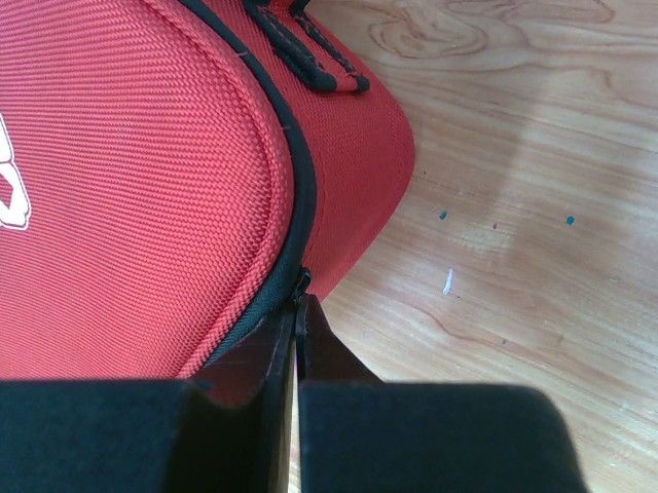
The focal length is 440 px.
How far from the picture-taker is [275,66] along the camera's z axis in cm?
11.6

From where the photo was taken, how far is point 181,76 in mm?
107

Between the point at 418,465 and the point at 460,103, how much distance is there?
0.16 m

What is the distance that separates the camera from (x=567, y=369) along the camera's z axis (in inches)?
6.93

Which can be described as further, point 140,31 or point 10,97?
point 10,97

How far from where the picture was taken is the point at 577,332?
0.560 feet

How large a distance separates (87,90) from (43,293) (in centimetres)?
8.7

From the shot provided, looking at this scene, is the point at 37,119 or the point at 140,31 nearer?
the point at 140,31

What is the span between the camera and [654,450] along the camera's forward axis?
0.555 ft

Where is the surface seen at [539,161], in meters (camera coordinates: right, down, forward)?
(0.076, -0.031, 0.160)

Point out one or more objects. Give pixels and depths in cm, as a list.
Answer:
- table (584,145): 15.3 cm
- medicine kit (121,185): 12.7 cm

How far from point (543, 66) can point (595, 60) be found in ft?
0.05

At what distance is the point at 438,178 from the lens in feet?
0.59

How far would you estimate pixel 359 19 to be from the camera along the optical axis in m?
0.18

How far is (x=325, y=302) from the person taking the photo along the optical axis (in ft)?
0.73

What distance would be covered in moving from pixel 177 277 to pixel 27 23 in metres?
0.09

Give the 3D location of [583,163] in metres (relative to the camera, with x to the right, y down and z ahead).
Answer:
(0.088, -0.029, 0.154)

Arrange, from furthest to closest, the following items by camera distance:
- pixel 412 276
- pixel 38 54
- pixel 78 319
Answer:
pixel 412 276 > pixel 78 319 > pixel 38 54
